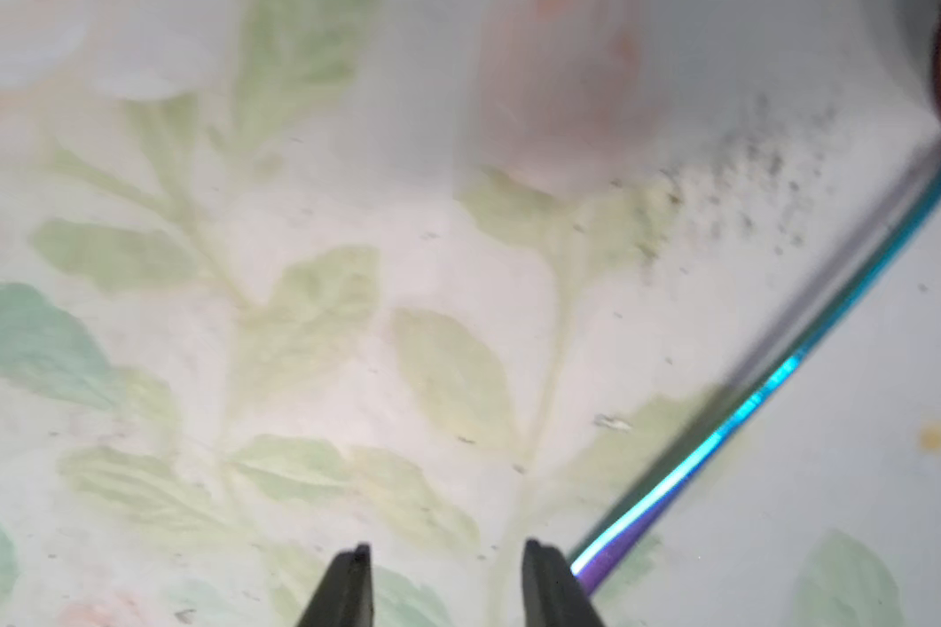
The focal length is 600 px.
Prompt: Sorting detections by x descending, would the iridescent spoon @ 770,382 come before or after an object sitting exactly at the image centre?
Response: Before

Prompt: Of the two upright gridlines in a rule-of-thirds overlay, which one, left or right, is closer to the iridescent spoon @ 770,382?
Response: Right

